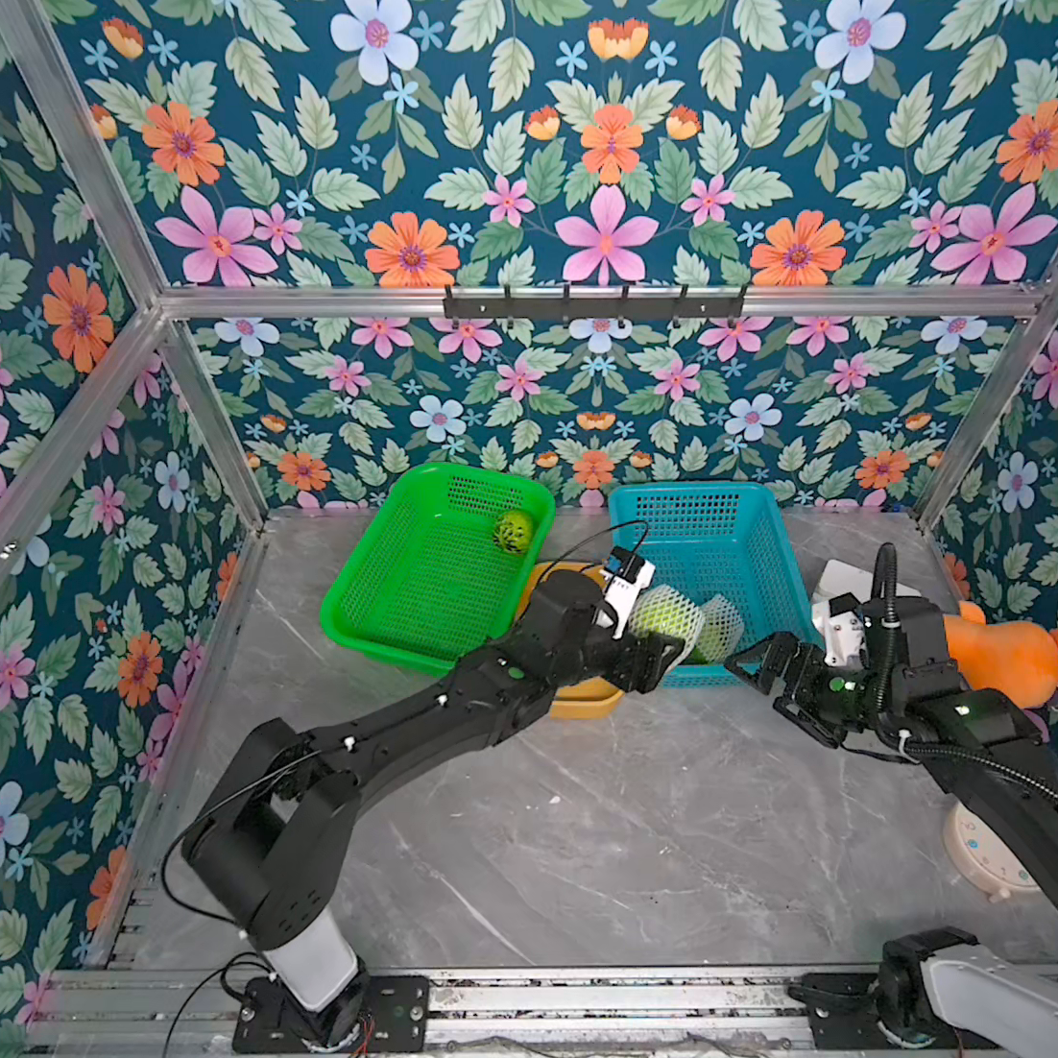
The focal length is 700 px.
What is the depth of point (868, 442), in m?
1.159
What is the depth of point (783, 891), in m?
0.839
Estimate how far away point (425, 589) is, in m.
1.114
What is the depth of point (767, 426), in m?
1.139
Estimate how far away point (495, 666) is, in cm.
65.2
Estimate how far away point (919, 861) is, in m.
0.860
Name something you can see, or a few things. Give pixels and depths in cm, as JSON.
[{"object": "dark speckled custard apple", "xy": [512, 533], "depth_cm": 111.1}]
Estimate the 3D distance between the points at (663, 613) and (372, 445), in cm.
60.8
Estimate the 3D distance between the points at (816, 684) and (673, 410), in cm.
56.0
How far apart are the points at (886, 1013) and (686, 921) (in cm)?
21.5
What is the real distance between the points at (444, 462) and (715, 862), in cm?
74.0
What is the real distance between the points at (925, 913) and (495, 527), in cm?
77.3
